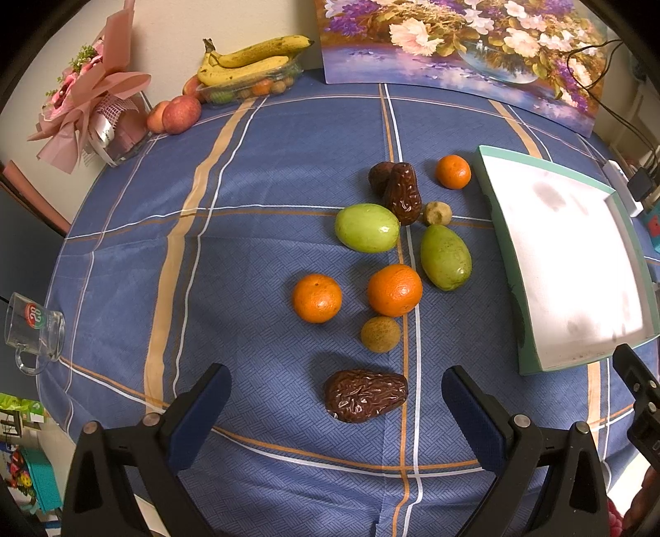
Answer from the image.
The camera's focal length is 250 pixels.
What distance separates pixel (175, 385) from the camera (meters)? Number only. 0.181
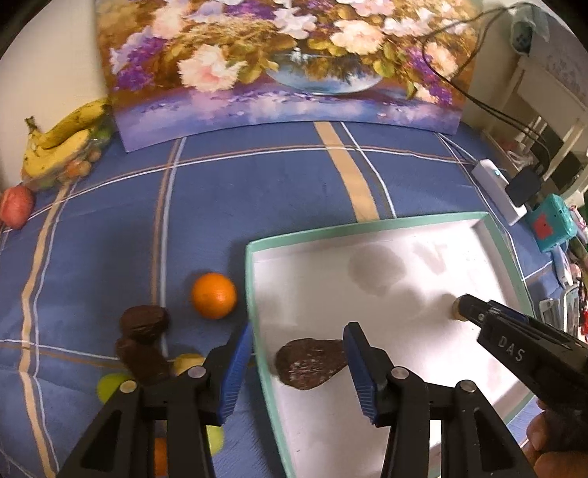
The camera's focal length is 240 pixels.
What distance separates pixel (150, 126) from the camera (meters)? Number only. 0.275
